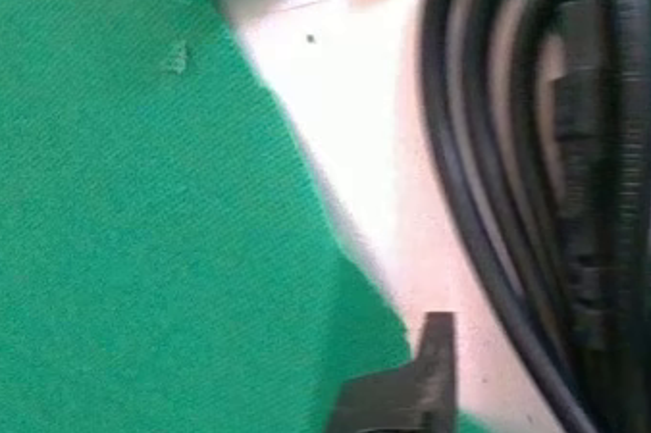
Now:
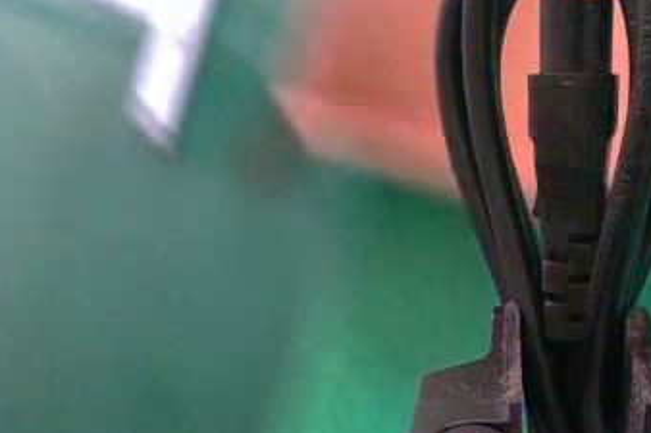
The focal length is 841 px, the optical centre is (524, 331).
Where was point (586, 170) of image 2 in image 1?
moved
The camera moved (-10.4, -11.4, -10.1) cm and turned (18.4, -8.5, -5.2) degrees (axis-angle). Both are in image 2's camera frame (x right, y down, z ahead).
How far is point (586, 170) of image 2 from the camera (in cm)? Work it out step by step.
In image 1: it moved, so can't triangulate
Depth by eye ~ 15.4 cm
